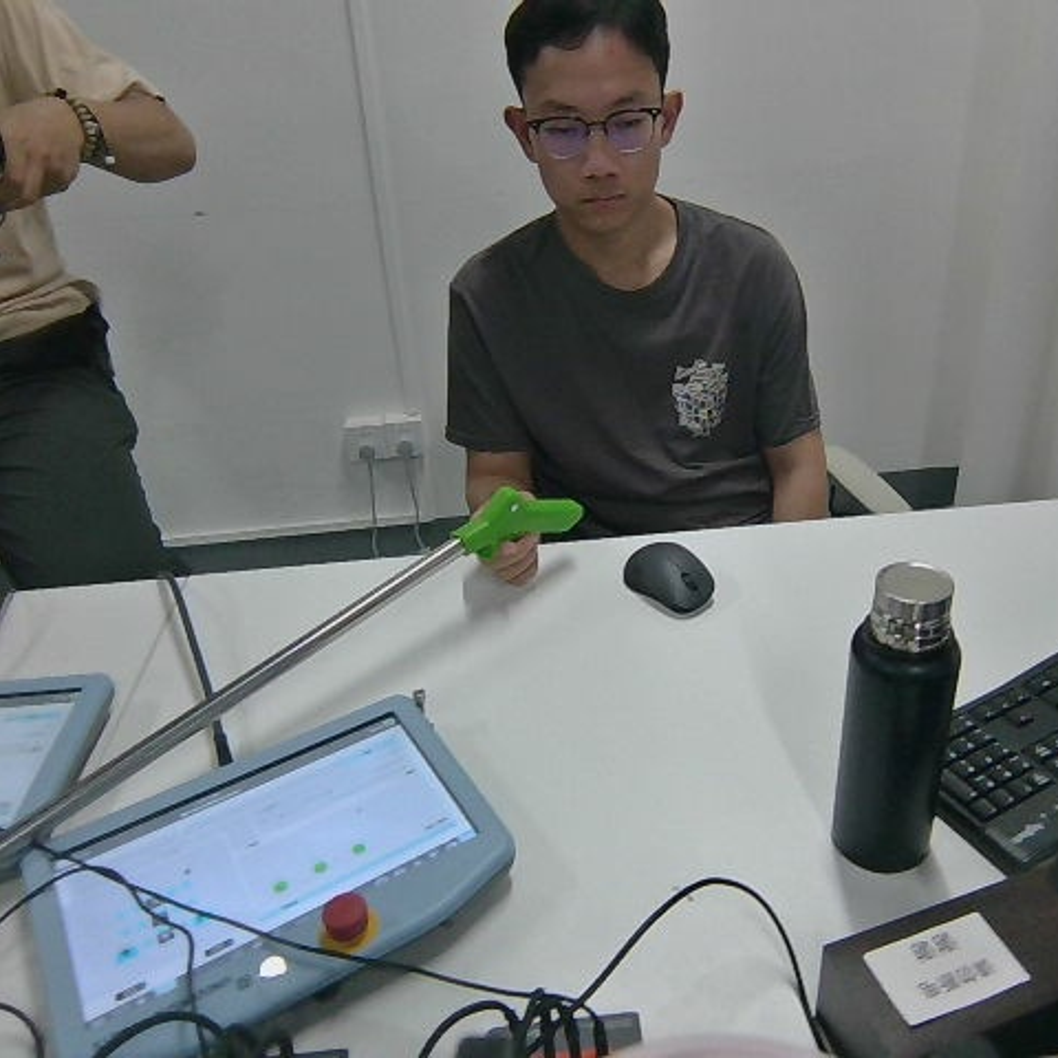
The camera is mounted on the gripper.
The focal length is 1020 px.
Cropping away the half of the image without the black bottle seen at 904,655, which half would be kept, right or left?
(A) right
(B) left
(A) right
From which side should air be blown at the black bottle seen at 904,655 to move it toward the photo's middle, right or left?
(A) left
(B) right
(B) right
